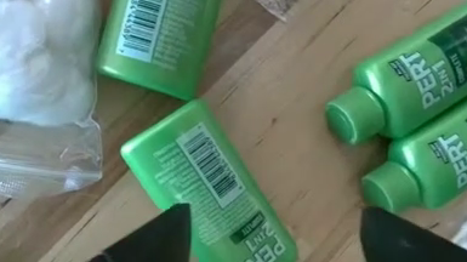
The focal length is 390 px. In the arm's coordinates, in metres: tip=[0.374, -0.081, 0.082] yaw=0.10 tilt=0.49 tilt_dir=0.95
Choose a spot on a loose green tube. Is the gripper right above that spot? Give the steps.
Loose green tube: at (211, 215)
Where the gripper would land: (229, 210)
Error right in the image ≈ -0.007 m
Error up in the image ≈ -0.001 m
Image right, in the arm's axes = (cos(yaw), sin(yaw)) = (cos(0.10), sin(0.10)) = (0.995, 0.100)
Image up, in the arm's axes = (-sin(yaw), cos(yaw)) = (-0.100, 0.995)
Move = error right * image right + error up * image up = -0.007 * (0.995, 0.100) + (-0.001) * (-0.100, 0.995) = (-0.007, -0.002) m
Target = tip + move = (0.374, -0.081) + (-0.007, -0.002) = (0.367, -0.083) m
Length of the move = sqrt((-0.007)^2 + (-0.002)^2) = 0.007 m
Lined up (within 0.02 m)? 0.007 < 0.02, so yes
